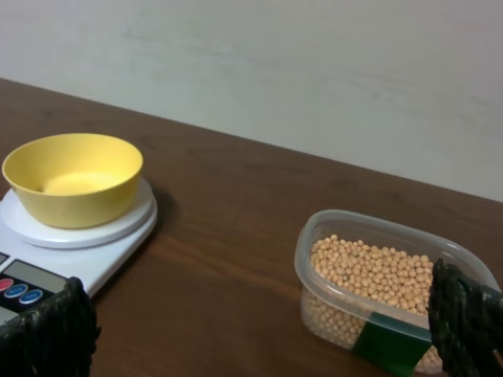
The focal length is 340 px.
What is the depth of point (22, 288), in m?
0.266
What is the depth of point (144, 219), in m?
0.347
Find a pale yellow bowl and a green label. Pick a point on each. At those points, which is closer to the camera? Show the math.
Pale yellow bowl: at (70, 172), depth: about 36.3 cm
Green label: at (392, 347), depth: about 24.1 cm
Compare the depths: 24.1 < 36.3
Closer to the camera: green label
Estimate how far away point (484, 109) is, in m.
0.528
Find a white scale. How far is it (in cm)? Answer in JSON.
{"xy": [0, 261], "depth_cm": 28.4}
